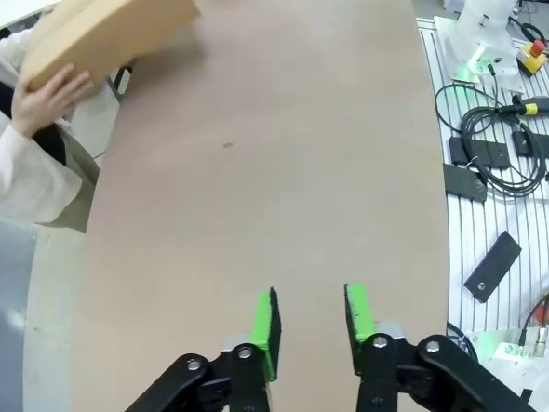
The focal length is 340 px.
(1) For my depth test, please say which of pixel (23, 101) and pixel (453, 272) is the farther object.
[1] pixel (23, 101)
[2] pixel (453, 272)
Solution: [2]
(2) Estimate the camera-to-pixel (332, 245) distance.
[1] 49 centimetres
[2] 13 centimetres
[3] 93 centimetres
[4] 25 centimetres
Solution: [1]
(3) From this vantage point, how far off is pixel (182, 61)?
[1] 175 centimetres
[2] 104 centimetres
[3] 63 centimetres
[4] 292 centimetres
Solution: [3]
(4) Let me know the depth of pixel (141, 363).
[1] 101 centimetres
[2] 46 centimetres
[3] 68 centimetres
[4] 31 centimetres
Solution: [2]
